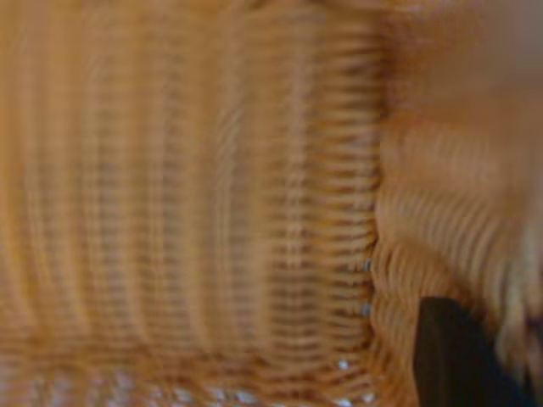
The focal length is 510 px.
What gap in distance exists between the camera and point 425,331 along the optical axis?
117 mm

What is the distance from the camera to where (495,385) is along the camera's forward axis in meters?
0.088

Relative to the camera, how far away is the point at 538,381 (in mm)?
109

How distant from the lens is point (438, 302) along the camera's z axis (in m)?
0.120

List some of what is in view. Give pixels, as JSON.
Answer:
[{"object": "weave", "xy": [195, 212]}]

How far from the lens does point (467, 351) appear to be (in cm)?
9.9

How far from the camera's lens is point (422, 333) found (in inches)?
4.69

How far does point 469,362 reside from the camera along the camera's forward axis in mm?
95
